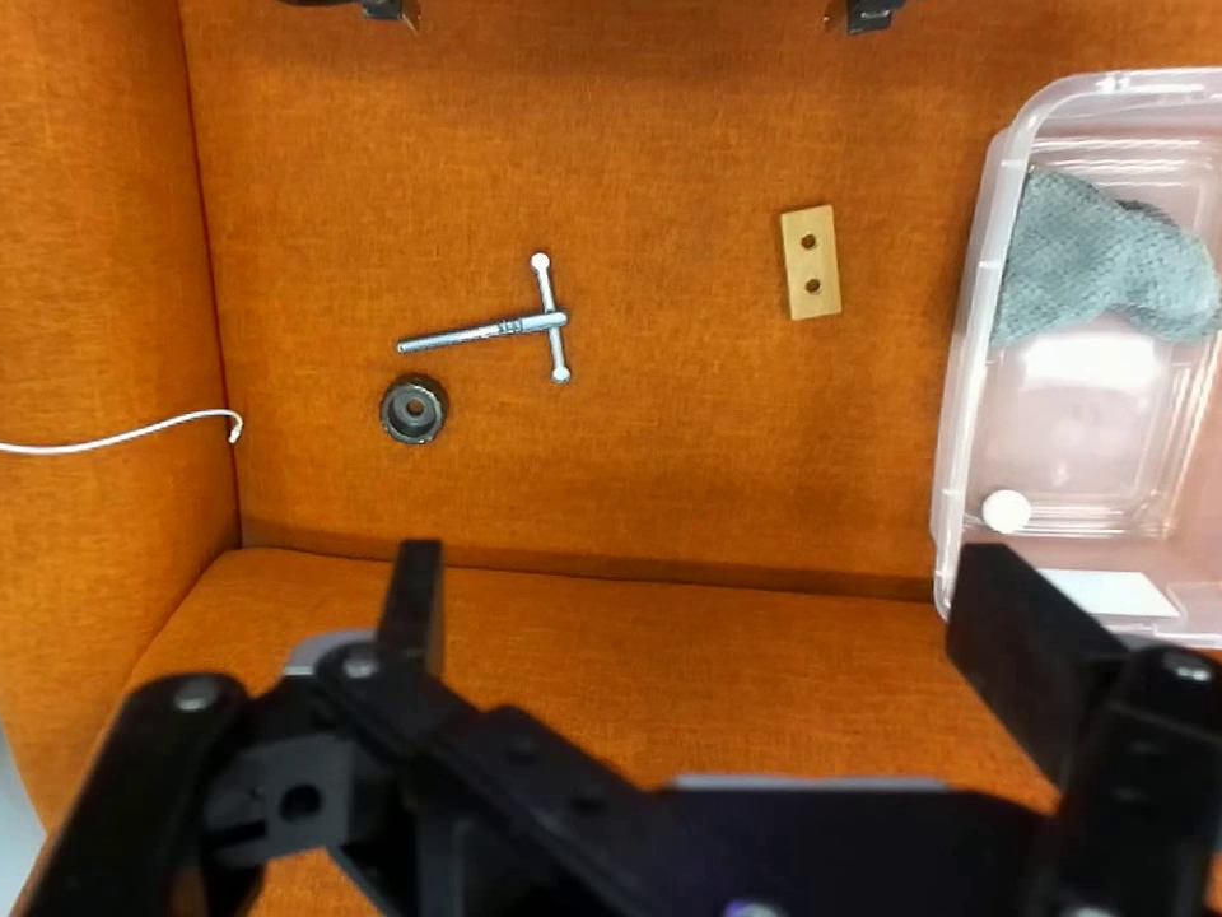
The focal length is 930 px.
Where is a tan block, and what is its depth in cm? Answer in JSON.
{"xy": [811, 264], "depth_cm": 77.3}
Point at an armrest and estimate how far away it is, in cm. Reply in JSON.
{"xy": [46, 255], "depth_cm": 71.9}
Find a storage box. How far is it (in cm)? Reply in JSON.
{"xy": [1091, 434], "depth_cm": 79.7}
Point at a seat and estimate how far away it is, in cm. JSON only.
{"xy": [682, 446], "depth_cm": 84.6}
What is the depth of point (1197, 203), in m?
0.725
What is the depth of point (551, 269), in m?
0.807
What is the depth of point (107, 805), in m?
0.090
